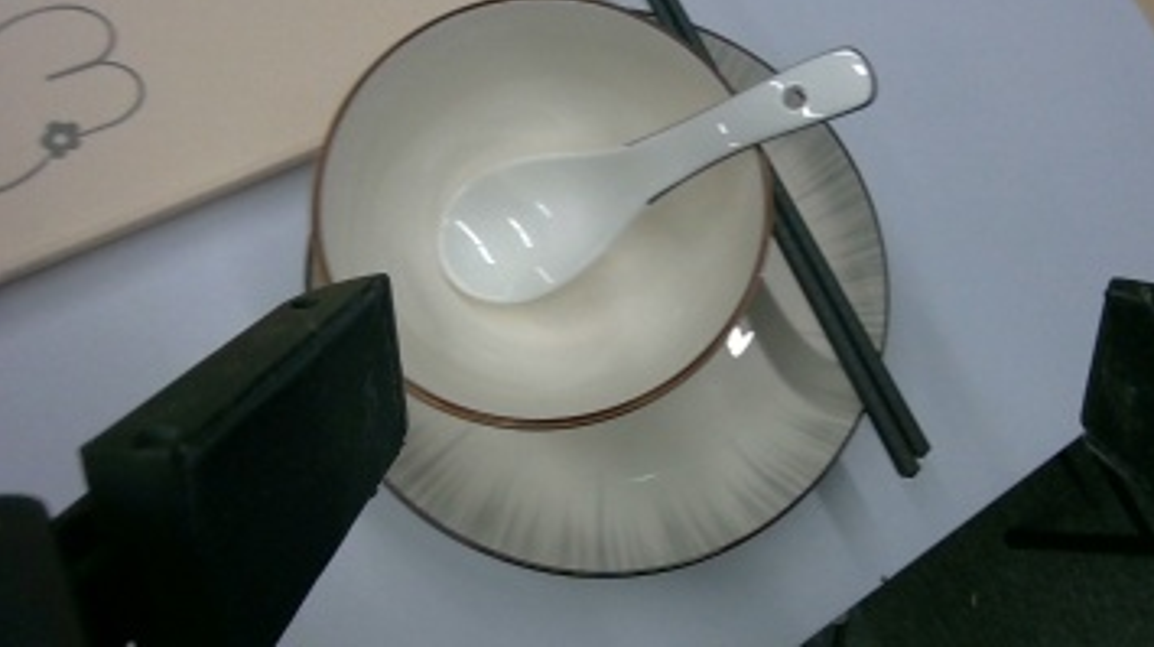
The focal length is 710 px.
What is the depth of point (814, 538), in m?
0.245
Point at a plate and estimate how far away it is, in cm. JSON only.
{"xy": [677, 495], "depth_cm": 22.5}
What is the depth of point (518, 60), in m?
0.204
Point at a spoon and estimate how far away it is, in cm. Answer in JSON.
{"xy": [625, 177], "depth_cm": 20.5}
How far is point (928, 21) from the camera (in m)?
0.308
